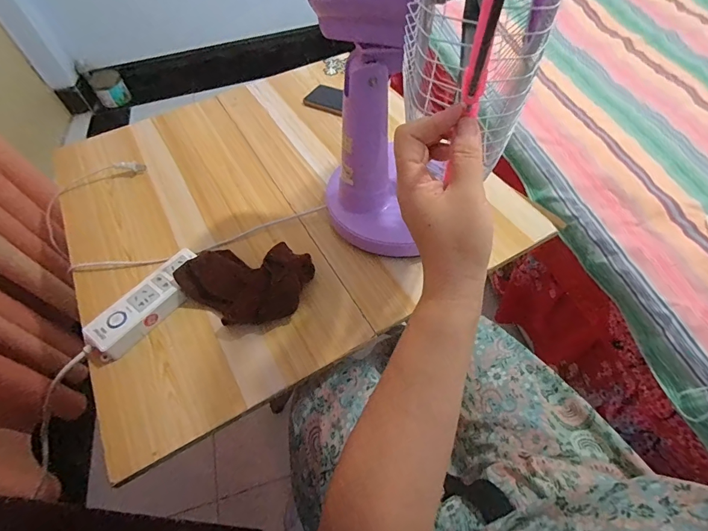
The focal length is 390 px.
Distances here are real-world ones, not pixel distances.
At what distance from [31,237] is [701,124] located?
1.46m

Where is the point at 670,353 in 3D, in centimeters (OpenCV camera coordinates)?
(47.5, 13.1, 57.3)

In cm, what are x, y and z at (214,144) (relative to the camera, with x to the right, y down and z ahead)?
(-27.8, -24.2, 79.7)

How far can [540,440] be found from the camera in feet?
1.57

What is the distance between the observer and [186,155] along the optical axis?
785 mm

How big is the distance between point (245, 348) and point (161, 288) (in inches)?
5.95

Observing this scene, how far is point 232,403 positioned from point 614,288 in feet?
2.07

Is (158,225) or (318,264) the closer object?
(318,264)

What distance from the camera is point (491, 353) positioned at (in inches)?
21.97

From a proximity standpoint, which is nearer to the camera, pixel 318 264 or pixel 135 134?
pixel 318 264

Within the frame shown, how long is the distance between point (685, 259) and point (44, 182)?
4.589 ft

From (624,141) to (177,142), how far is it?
0.90 m

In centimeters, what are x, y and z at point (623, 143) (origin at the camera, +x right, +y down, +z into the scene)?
(53.3, -24.1, 75.8)

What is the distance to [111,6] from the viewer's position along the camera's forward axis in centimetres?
175.6

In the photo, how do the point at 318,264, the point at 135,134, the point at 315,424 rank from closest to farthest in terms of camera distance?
the point at 315,424 → the point at 318,264 → the point at 135,134

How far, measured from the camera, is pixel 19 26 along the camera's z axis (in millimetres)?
1603

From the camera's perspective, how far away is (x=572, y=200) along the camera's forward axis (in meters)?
0.72

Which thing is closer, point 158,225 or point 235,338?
point 235,338

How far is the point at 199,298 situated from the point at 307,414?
0.725 feet

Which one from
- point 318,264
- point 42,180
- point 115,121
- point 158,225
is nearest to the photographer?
point 318,264

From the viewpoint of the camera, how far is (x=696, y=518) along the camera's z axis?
0.814 feet

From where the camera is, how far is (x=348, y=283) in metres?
0.59

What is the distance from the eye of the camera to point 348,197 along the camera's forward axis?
1.935 ft
